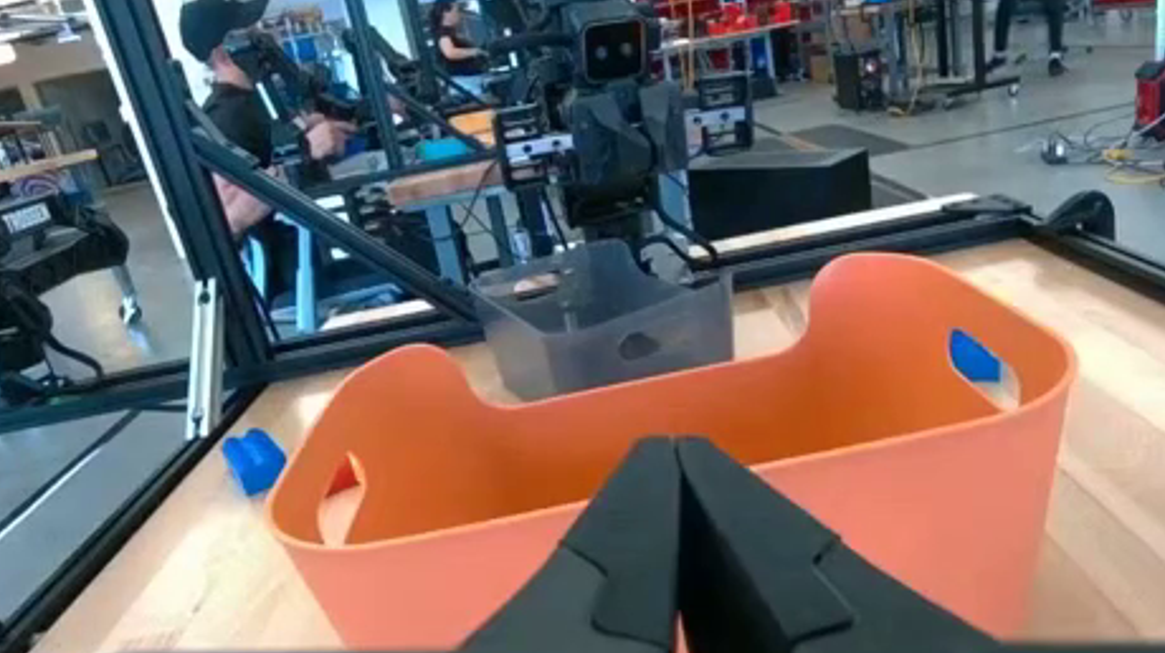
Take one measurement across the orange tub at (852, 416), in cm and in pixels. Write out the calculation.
Real size: about 25.9 cm
Edges: (291, 461), (1058, 441)
Size in the image = sqrt((1058 - 291)^2 + (461 - 441)^2) = 767 px
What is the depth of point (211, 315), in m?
0.721
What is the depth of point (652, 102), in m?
0.553
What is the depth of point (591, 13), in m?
0.574
